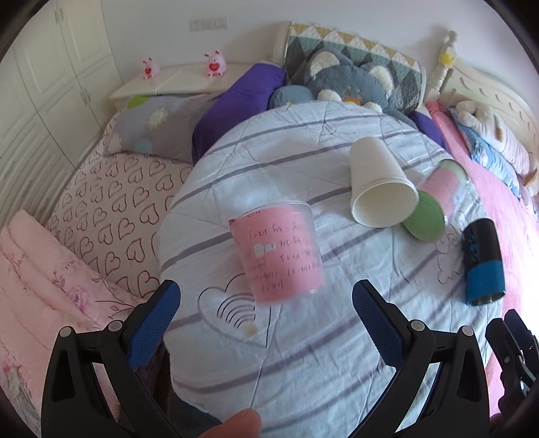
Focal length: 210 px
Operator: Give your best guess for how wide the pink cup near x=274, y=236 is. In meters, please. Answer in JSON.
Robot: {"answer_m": 0.059}
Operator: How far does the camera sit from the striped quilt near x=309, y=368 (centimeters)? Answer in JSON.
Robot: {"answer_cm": 14.2}
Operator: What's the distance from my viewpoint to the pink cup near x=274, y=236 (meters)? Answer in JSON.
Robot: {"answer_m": 0.141}
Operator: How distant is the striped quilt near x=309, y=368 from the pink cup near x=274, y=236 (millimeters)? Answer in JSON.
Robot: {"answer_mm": 120}
